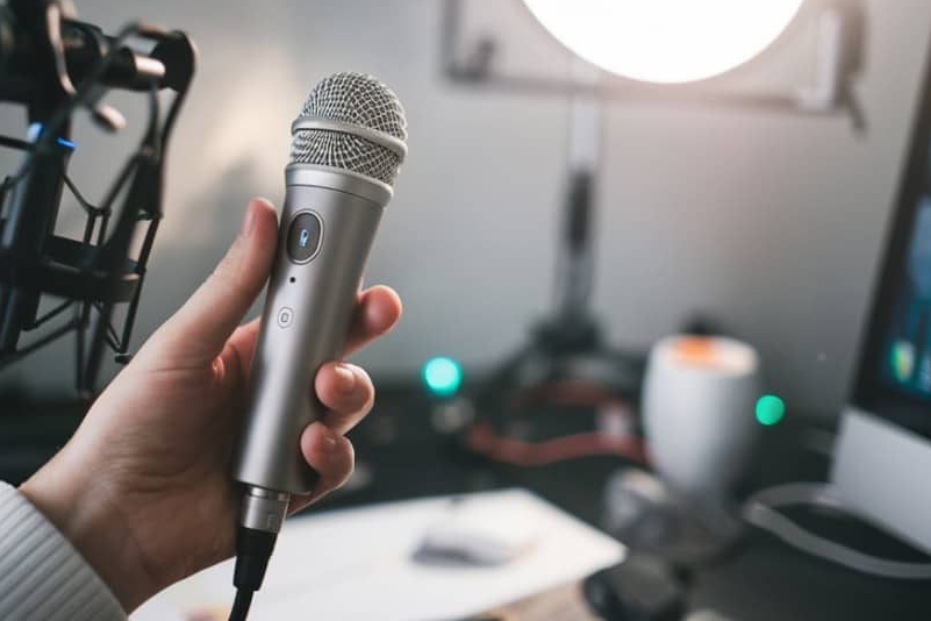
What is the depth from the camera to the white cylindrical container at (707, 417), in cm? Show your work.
Opposite edges: (702, 335), (703, 498)
True size across the view: about 16.7 cm
Size in pixels = sqrt((703 - 702)^2 + (498 - 335)^2) = 163 px
Focal length: about 920 px
Depth = focal length * true size / size in pixels = 920 * 16.7 / 163 = 94.3 cm
